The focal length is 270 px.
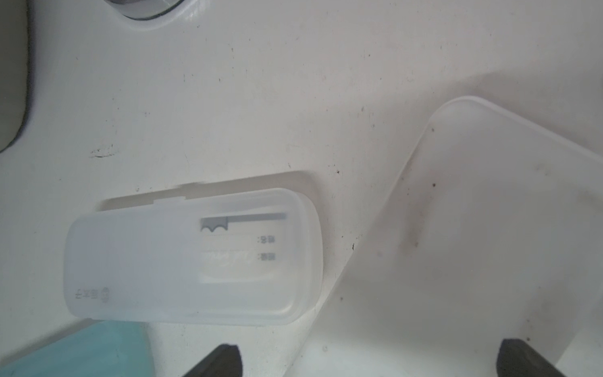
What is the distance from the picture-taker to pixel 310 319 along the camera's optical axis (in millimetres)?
168

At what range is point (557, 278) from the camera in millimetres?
91

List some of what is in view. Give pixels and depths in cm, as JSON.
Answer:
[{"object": "translucent white case", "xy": [191, 258], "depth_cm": 19.3}, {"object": "small frosted case", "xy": [163, 263], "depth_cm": 20.2}]

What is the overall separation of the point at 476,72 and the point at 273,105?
5.02 inches

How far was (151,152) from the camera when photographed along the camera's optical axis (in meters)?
0.242

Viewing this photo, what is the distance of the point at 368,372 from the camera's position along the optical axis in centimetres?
11.9

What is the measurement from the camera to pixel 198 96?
0.739 ft

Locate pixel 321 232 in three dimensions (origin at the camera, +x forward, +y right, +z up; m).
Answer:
(0.168, 0.014, -0.026)

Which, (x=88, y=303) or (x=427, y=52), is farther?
(x=88, y=303)

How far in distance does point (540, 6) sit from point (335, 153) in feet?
0.430

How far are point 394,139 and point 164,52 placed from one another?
0.678 feet

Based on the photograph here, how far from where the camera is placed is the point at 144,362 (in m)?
0.218

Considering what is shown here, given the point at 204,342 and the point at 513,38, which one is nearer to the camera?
the point at 513,38

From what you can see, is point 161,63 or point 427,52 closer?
point 427,52

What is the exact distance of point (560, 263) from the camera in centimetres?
9.1

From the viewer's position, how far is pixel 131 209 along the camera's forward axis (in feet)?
0.724

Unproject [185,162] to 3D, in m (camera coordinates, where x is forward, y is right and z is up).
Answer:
(0.225, -0.087, 0.019)

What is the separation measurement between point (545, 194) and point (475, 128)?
37mm
